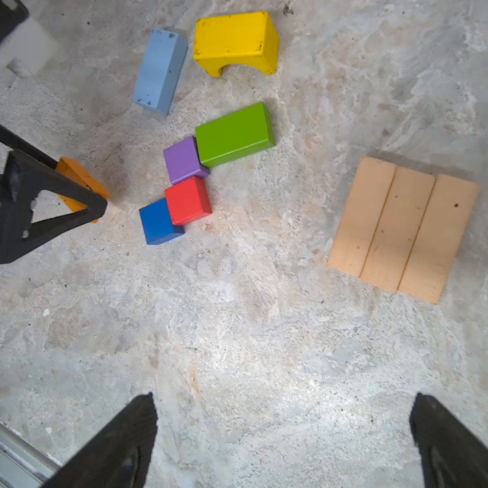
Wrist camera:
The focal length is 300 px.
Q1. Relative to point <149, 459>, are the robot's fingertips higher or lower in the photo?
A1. In the photo, the robot's fingertips appear higher than point <149, 459>.

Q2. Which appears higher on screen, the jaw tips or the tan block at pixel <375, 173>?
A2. The tan block at pixel <375, 173> is higher in the image.

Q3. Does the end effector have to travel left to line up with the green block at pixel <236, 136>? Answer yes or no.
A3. yes

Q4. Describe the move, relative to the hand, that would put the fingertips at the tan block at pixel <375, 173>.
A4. 6.5 centimetres right, 3.6 centimetres up and 13.7 centimetres forward, gripper frame.

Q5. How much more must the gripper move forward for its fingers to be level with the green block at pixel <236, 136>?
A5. 17.9 centimetres forward.

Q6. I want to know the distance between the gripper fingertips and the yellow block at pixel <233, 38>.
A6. 22.8 centimetres in a straight line.

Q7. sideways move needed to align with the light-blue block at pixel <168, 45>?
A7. Estimate: 9.2 centimetres left.

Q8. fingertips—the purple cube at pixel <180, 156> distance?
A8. Around 20.8 centimetres to the purple cube at pixel <180, 156>.

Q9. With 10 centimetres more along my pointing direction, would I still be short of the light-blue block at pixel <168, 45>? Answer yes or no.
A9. yes

